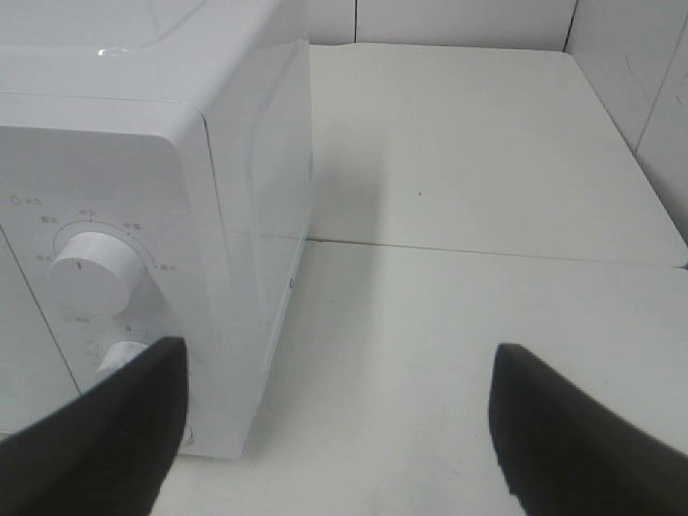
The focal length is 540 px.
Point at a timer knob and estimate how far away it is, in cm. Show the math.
Pixel: (97, 273)
Endpoints: (62, 250), (130, 297)
Size in pixels = √((130 − 62)² + (297 − 250)²) = 83 px
Physical size ≈ 3.5 cm
Distance = focal length × physical size ÷ size in pixels = 540 × 3.5 ÷ 83 = 22.8 cm
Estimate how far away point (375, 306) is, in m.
0.485
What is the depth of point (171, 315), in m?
0.272
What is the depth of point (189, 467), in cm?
36.7
